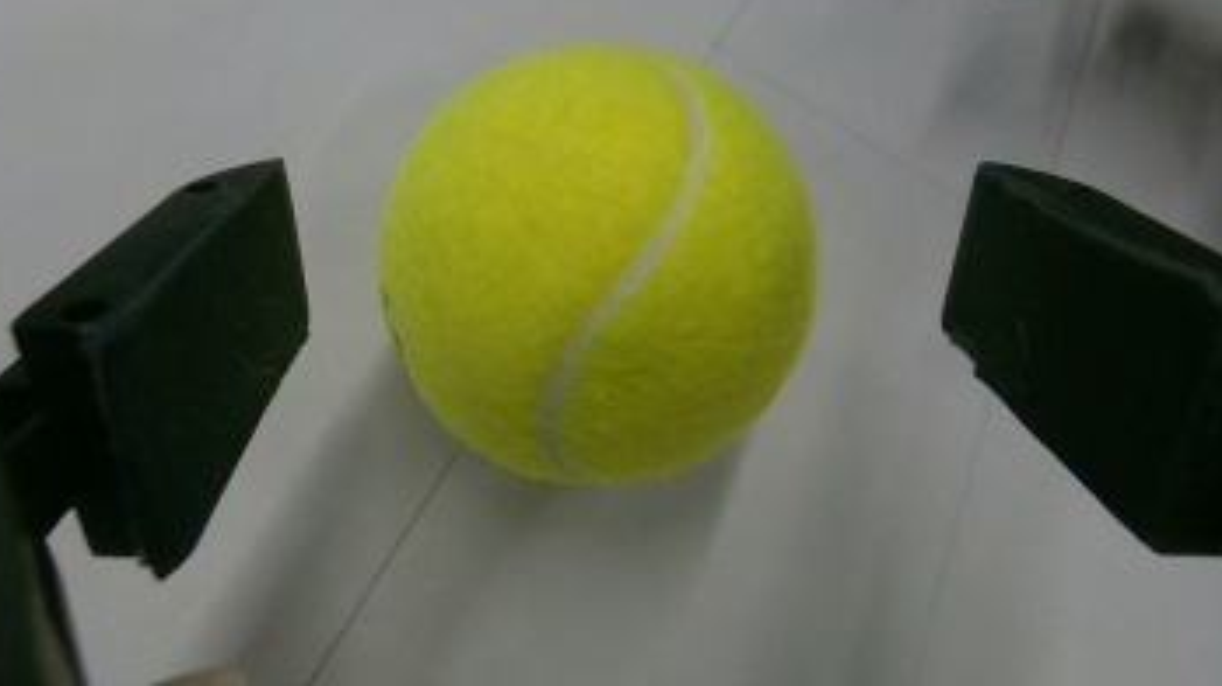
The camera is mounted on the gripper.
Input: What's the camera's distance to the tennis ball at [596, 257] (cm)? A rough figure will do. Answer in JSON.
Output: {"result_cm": 9}
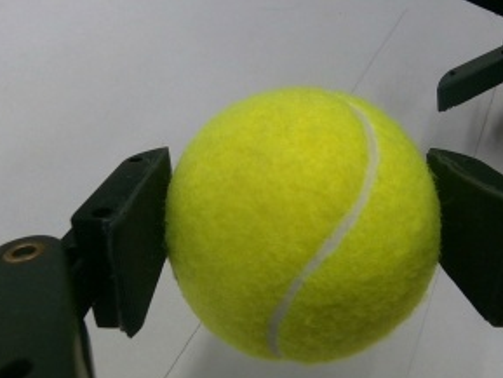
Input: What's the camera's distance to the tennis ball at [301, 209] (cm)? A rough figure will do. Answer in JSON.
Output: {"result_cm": 7}
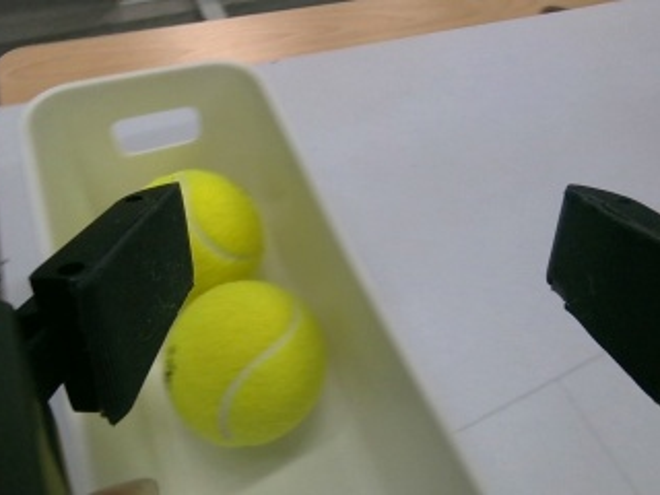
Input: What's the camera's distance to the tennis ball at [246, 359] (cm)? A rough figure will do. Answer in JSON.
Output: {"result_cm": 17}
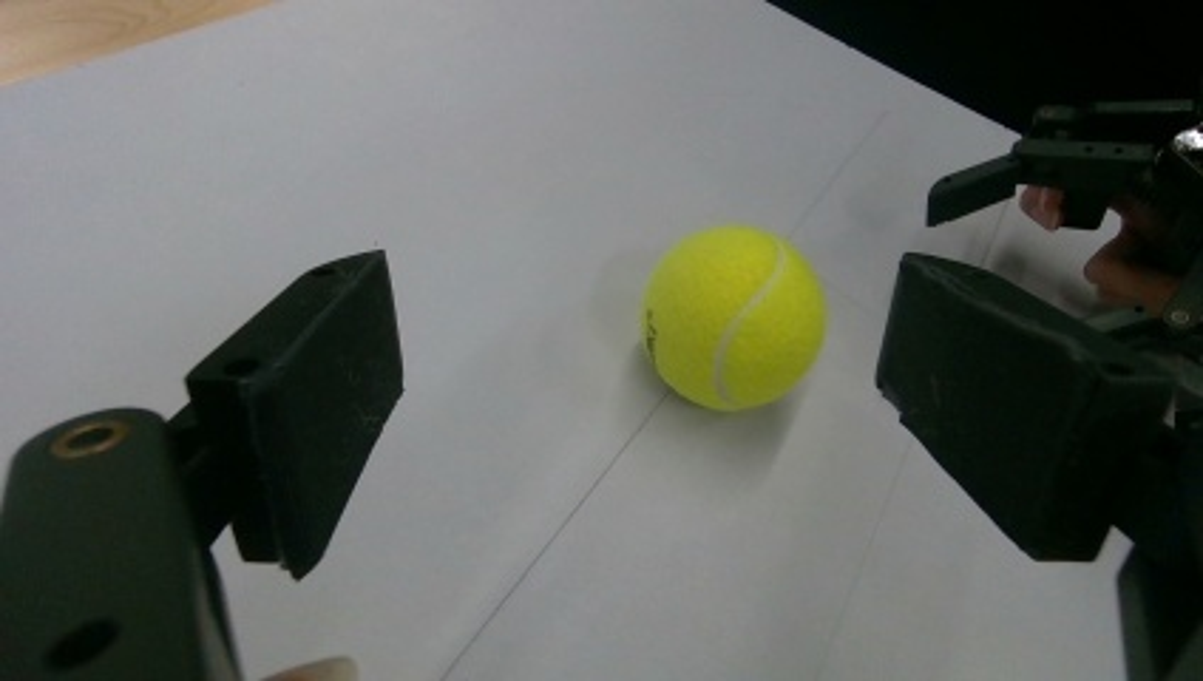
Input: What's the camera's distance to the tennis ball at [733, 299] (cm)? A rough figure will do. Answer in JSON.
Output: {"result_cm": 20}
